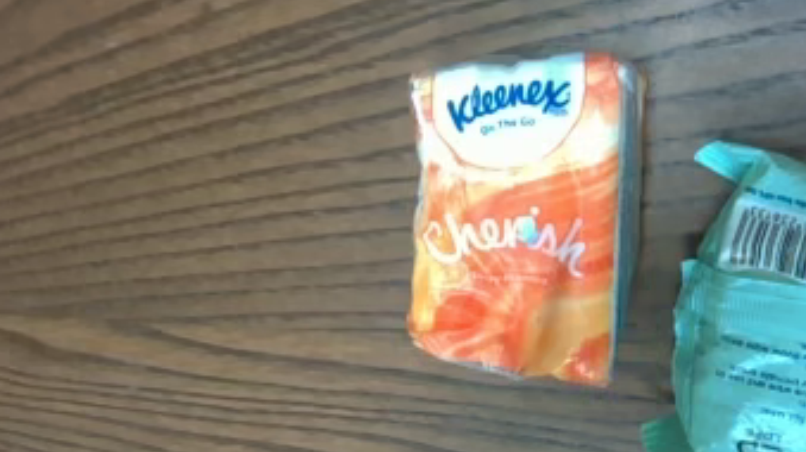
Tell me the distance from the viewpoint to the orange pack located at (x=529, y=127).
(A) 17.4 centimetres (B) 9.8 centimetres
A

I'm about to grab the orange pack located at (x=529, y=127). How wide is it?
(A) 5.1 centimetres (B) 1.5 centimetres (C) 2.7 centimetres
A

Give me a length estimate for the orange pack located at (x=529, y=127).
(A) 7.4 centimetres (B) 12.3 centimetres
A

